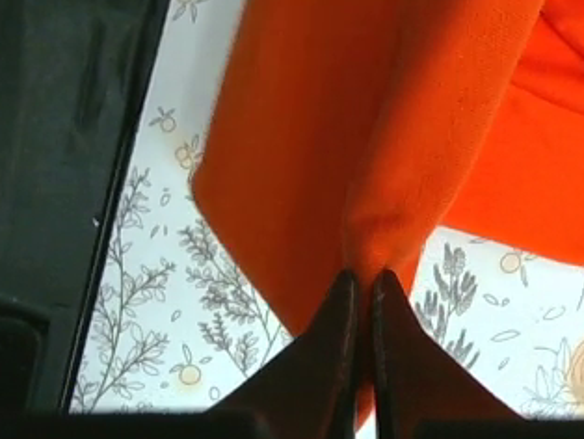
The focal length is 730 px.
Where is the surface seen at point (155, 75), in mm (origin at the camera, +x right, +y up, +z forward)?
(-53, 56, 291)

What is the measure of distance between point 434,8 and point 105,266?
0.20m

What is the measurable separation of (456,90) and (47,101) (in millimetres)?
192

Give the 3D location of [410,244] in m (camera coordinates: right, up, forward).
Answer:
(0.024, -0.005, 0.144)

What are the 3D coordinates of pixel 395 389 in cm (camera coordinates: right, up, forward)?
(1.2, -2.0, 8.7)

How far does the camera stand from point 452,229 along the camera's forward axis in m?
0.31

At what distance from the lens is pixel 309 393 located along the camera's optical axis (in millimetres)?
86

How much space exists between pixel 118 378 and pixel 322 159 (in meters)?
0.18

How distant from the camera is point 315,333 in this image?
0.11m

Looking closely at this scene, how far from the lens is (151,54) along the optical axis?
289mm

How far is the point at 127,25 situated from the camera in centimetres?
28.6

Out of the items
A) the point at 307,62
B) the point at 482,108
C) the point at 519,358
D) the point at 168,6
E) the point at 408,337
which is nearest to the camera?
the point at 408,337

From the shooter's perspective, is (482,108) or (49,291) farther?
(49,291)

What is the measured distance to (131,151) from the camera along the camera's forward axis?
0.979 feet

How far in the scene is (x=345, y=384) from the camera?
0.09 meters

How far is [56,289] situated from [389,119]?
0.20 meters

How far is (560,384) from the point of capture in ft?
1.10

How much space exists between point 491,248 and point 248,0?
0.484ft

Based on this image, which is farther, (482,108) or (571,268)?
(571,268)

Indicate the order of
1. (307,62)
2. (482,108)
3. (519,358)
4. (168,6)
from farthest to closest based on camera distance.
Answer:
1. (519,358)
2. (168,6)
3. (307,62)
4. (482,108)

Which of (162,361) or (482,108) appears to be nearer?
(482,108)

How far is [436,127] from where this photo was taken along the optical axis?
5.89 inches
